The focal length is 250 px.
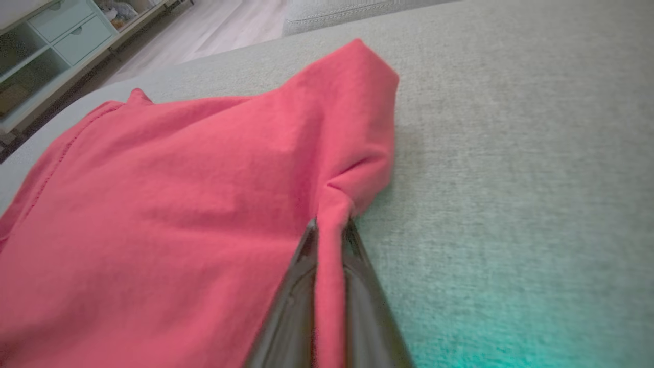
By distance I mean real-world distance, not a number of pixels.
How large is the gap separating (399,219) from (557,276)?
2.02 inches

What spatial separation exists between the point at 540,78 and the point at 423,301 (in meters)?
0.12

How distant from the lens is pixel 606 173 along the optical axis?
0.283ft

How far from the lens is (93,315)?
0.285ft

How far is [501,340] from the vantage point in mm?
71

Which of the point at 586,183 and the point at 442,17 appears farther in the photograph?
the point at 442,17

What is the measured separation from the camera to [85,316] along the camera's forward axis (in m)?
0.09

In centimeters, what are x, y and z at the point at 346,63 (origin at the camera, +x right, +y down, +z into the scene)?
(0.7, -5.5, 9.8)

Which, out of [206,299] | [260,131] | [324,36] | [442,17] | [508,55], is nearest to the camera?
[206,299]

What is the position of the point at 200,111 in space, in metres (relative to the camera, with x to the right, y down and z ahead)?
(-0.068, -0.050, 0.133)

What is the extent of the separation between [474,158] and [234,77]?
0.21 metres

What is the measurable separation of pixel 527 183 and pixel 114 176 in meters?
0.17

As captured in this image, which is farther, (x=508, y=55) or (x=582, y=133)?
(x=508, y=55)

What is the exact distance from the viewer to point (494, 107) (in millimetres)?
116

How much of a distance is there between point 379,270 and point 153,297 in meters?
0.08

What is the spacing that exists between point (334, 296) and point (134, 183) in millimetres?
94

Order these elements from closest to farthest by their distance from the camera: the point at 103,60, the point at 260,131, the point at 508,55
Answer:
the point at 260,131 → the point at 508,55 → the point at 103,60

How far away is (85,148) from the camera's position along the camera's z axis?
13.4 centimetres

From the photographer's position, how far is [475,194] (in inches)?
3.76

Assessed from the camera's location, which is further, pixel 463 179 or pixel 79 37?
pixel 79 37

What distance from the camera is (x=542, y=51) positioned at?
0.434ft

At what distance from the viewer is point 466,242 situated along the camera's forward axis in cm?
8.7

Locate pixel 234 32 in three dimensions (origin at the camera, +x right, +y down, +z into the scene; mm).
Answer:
(-564, -1043, 1503)
